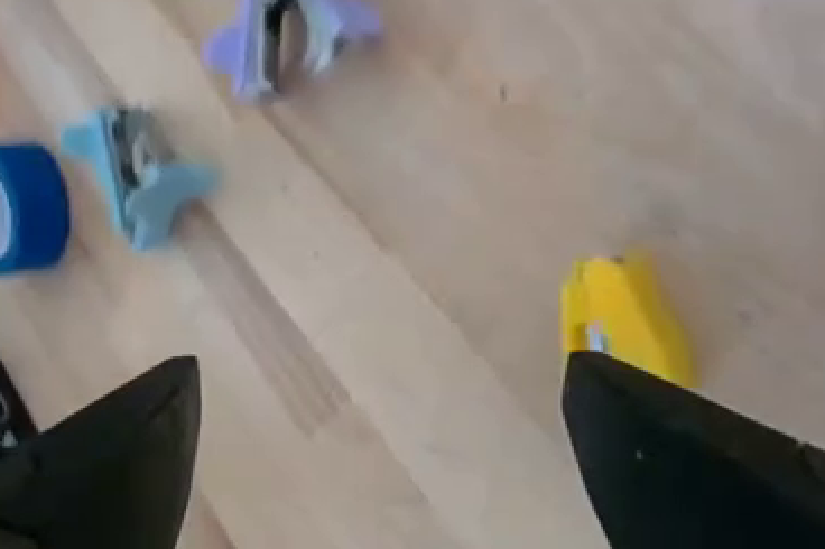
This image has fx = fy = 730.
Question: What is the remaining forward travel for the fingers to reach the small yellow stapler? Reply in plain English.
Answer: About 1.9 inches along the axis.

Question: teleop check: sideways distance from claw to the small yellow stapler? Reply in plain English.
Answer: 2.2 inches right, approximately.

